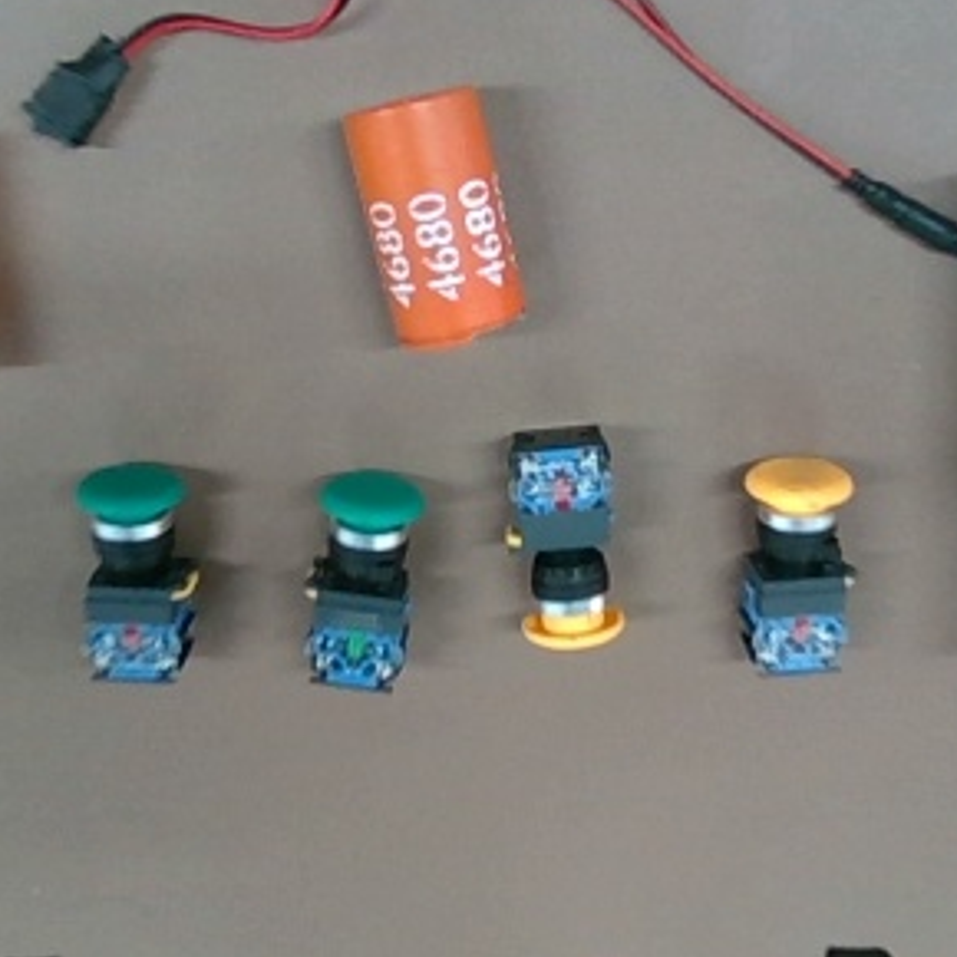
Query: Would it be false to say the yellow button at x=800, y=486 is to the right of the green-capped button at x=374, y=503 from the camera's view?
Result: no
Query: For a loop over y counting up from 0 in top-left-origin pixel coordinates, which is reached first, the green-capped button at x=374, y=503 or the orange cylinder at x=417, y=153?
Result: the orange cylinder
Query: With x increasing toward the image's left edge, which of the yellow button at x=800, y=486 or the orange cylinder at x=417, y=153 has the larger x?
Result: the orange cylinder
